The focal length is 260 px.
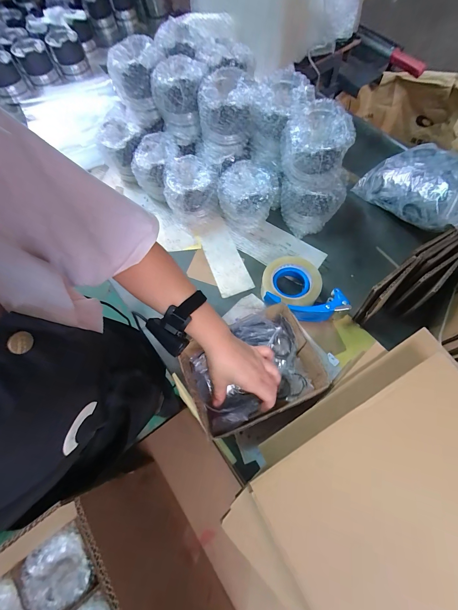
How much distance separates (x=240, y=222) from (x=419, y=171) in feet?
1.28

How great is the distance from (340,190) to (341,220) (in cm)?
12.4

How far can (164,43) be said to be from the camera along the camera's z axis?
571 millimetres

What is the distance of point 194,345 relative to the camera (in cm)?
45.4

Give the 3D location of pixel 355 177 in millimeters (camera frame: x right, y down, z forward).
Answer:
(324, -327, 667)

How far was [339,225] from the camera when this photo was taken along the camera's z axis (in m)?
0.63

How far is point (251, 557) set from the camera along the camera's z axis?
0.32m

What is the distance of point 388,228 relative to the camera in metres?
0.61

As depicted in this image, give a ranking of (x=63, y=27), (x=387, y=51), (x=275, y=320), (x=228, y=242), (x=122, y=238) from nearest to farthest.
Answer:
(x=122, y=238), (x=275, y=320), (x=228, y=242), (x=63, y=27), (x=387, y=51)

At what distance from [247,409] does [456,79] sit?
1.36 metres

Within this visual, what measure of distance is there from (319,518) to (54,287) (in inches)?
16.03

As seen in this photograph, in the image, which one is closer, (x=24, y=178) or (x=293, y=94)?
(x=24, y=178)

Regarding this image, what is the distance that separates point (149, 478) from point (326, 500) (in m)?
0.34

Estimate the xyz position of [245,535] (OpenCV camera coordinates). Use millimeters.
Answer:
(21, 295, 331)

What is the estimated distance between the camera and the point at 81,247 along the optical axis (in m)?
0.27

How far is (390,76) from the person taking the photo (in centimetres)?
100.1

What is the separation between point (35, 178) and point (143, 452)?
1.969 feet

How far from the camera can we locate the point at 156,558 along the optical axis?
0.38m

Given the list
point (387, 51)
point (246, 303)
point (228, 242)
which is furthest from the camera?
point (387, 51)

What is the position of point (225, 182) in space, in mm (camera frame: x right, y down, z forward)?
(-7, -257, 543)

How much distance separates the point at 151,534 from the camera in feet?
1.34

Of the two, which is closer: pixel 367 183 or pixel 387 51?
pixel 367 183

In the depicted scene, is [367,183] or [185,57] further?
[367,183]
